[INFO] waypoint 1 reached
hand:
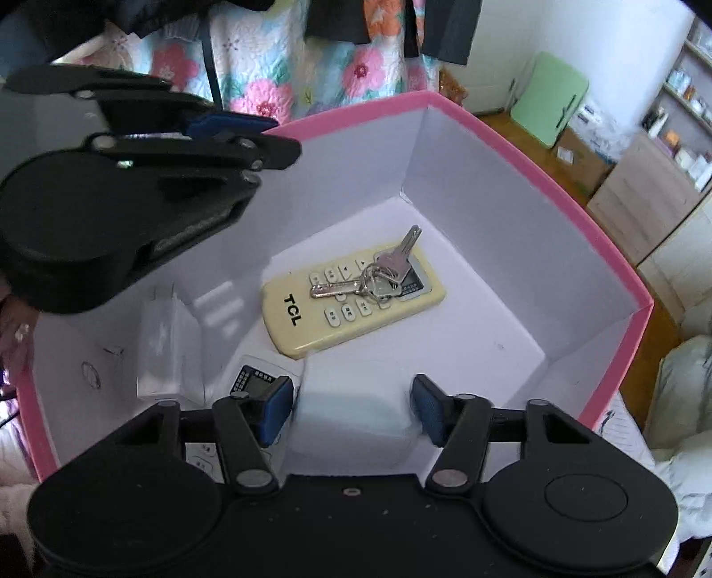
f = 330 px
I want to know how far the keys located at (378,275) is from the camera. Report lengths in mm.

223 mm

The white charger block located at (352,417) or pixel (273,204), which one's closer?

the white charger block located at (352,417)

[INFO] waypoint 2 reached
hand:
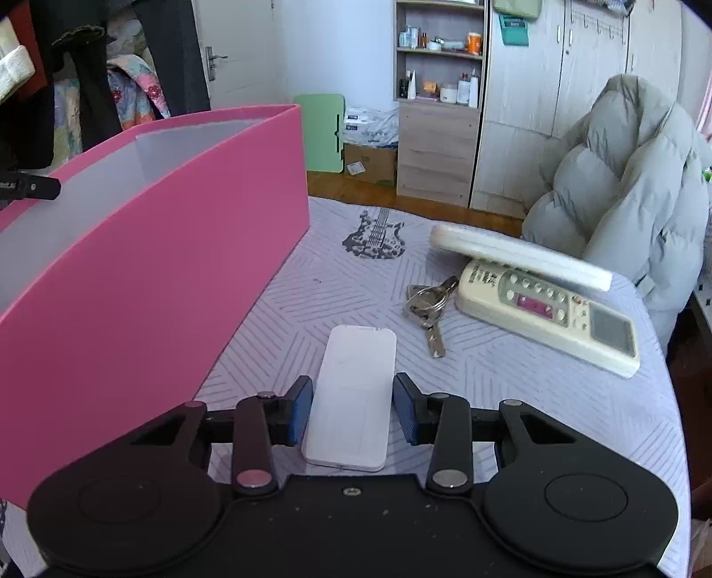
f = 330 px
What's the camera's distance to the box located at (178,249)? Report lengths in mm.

132 mm

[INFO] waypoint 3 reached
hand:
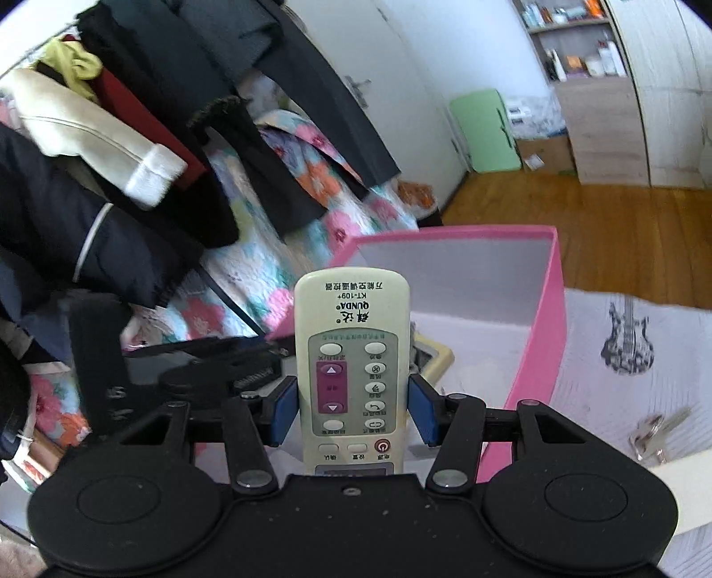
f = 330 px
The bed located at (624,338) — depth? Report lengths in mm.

208 mm

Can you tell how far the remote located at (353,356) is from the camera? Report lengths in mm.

120 mm

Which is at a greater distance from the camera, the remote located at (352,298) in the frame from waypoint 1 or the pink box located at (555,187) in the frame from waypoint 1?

the remote

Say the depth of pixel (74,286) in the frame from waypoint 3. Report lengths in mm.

478 mm

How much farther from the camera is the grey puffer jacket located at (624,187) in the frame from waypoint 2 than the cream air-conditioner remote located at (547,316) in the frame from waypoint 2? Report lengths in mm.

265 mm

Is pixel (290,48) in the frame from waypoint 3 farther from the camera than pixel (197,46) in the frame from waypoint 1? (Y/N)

Y

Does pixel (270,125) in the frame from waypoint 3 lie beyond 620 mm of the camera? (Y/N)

Y

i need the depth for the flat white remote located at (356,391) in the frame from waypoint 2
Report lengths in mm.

146 mm

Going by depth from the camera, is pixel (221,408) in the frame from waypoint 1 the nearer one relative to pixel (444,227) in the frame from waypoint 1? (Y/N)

Y

